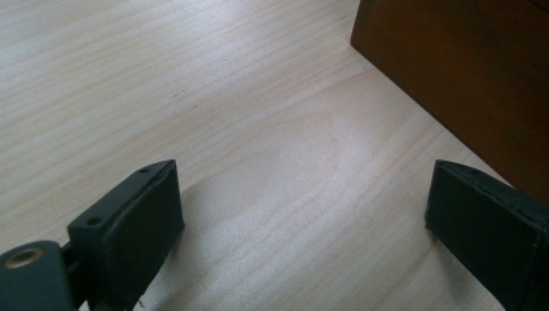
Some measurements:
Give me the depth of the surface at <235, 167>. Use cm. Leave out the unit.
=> 12.1
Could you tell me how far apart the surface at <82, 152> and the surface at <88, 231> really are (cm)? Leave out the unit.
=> 8.4
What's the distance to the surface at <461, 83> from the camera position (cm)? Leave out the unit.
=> 11.6
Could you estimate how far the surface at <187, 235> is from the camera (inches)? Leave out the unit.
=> 4.2
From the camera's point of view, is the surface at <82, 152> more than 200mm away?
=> No
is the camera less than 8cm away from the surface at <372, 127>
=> No
